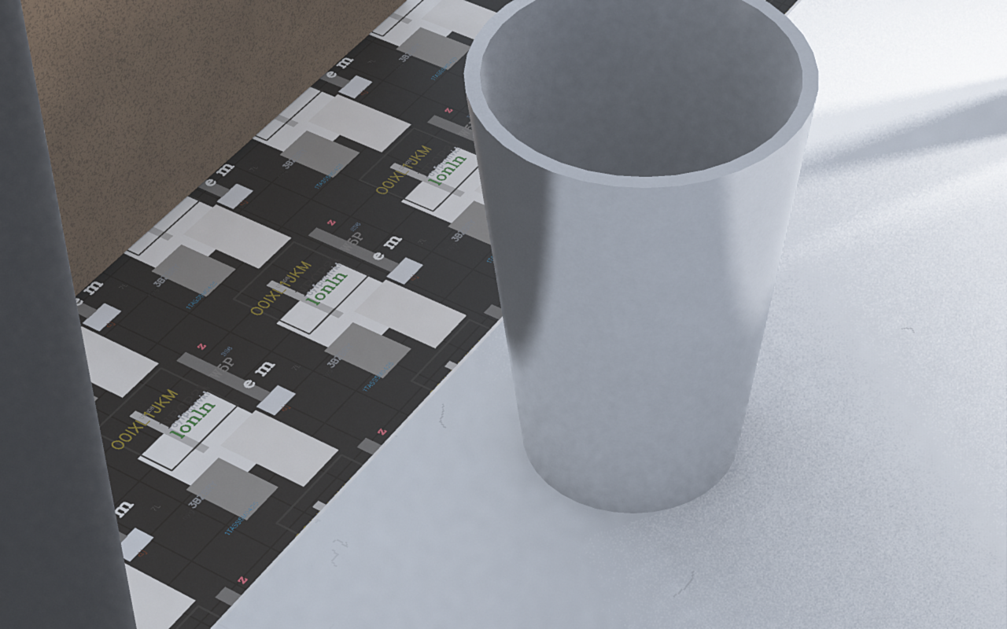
> How far is the cup at (633,256) from where the picture was taken? Reply in plain English.
Relative to the camera, the cup at (633,256) sits at a depth of 45.6cm.
> How far is the spot at pixel (669,498) from where the picture was taken? Reply in plain English.
Relative to the camera, the spot at pixel (669,498) sits at a depth of 51.5cm.
> How far is the spot at pixel (779,0) from where the picture was taken? Reply in plain English.
Relative to the camera, the spot at pixel (779,0) sits at a depth of 220.3cm.
> How far is the spot at pixel (576,270) from where the picture was taken? Reply in plain English.
Relative to the camera, the spot at pixel (576,270) sits at a depth of 46.3cm.
> How far is the spot at pixel (130,546) from where the picture was taken? Reply in plain English.
Relative to the camera, the spot at pixel (130,546) sits at a depth of 175.0cm.
